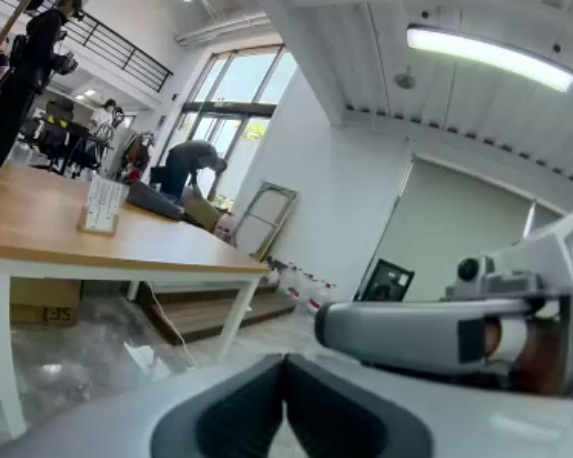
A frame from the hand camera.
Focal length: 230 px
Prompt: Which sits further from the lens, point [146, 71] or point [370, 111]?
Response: point [146, 71]

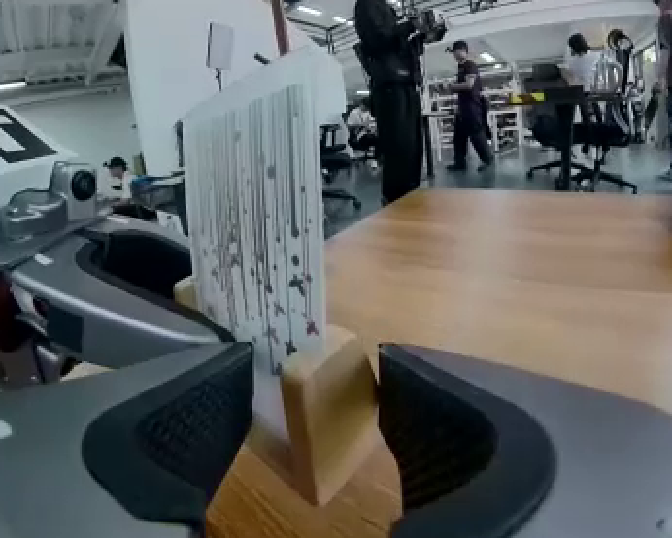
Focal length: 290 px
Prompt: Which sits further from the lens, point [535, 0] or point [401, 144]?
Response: point [535, 0]

